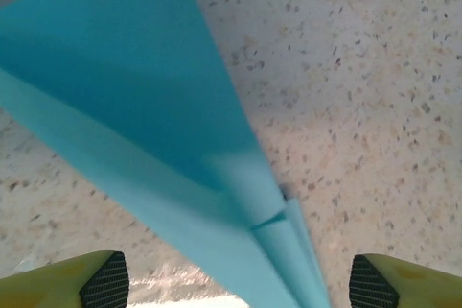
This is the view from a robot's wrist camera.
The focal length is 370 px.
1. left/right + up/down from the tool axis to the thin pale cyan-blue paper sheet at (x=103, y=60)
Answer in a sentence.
Relative to where the gripper currently aims, the thin pale cyan-blue paper sheet lies 1.8 inches to the left and 1.5 inches up.
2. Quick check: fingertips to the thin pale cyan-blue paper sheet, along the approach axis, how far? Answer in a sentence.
Measured along the approach axis, the fingertips are short of the thin pale cyan-blue paper sheet by 2.1 inches.
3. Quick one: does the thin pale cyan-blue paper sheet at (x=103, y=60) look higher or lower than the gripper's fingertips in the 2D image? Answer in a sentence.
The thin pale cyan-blue paper sheet at (x=103, y=60) is higher in the 2D image.
